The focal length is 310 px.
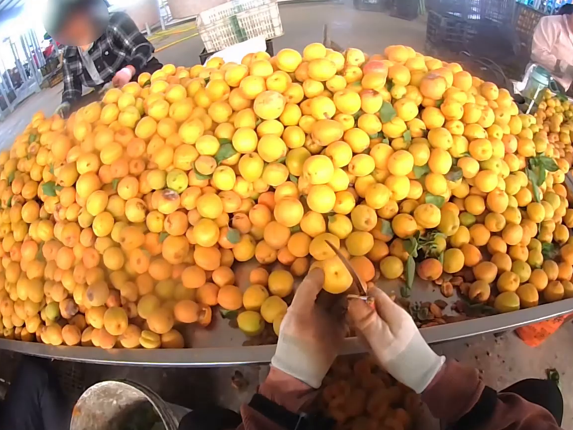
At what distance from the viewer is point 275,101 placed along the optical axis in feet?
1.735

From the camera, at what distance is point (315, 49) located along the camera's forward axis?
0.564 meters

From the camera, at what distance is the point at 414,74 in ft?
1.847

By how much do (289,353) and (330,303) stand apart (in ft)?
0.332

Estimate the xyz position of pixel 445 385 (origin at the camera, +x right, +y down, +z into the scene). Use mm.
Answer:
(163, 177, 252)

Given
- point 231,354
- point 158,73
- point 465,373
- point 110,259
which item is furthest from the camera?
point 158,73

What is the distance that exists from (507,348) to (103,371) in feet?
4.605

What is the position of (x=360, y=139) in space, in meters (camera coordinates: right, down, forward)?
(0.136, -0.147, 0.561)

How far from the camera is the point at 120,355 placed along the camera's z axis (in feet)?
1.459

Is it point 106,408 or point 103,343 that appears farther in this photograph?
point 106,408

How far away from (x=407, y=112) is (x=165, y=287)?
1.868ft

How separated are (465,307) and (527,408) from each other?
10.35 inches

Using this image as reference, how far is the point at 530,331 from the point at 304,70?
958 millimetres

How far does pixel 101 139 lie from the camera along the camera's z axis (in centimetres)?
54.6

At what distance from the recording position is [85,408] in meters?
0.495

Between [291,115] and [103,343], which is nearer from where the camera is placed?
[103,343]

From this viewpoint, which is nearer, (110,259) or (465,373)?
(465,373)

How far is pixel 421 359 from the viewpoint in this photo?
0.271 metres

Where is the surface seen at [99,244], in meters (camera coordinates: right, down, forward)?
(-0.374, 0.040, 0.521)

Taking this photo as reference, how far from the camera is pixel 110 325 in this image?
0.436m

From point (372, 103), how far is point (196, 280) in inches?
17.90

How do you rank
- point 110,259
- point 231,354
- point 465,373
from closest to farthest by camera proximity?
point 465,373
point 231,354
point 110,259

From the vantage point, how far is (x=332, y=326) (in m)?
0.366
